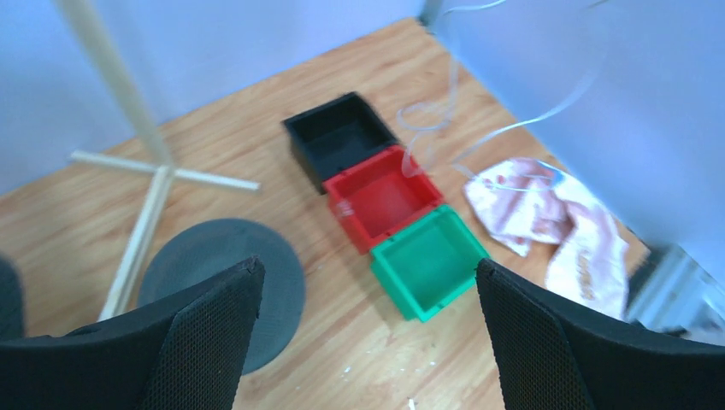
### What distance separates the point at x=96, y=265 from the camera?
50.4 cm

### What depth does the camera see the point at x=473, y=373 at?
54.7 cm

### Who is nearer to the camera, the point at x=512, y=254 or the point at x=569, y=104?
The point at x=512, y=254

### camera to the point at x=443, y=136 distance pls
72.2 cm

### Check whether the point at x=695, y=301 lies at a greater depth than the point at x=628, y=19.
Yes

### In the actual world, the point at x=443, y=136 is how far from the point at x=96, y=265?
60.7 cm

